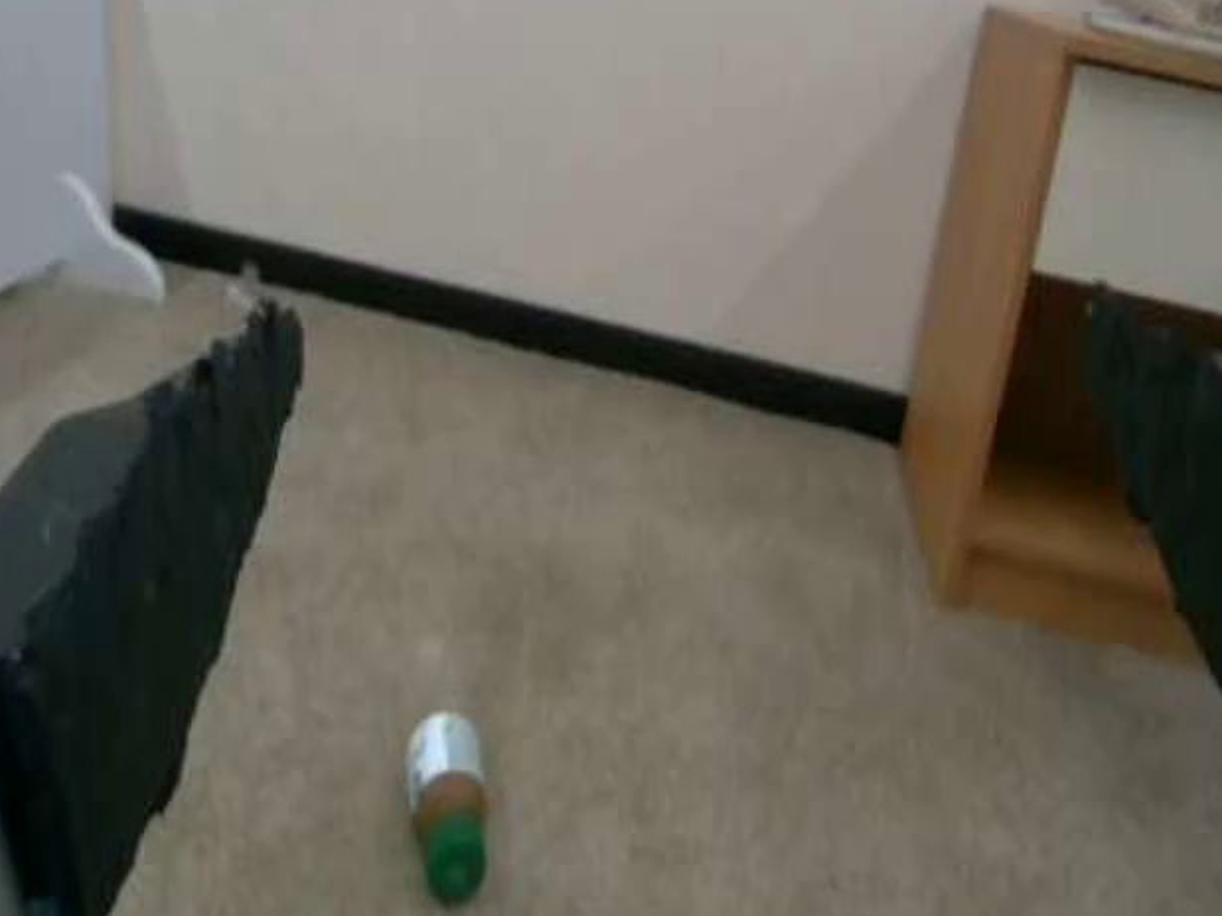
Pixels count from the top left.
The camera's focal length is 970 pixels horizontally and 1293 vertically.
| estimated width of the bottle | 5 centimeters |
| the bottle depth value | 62 centimeters |
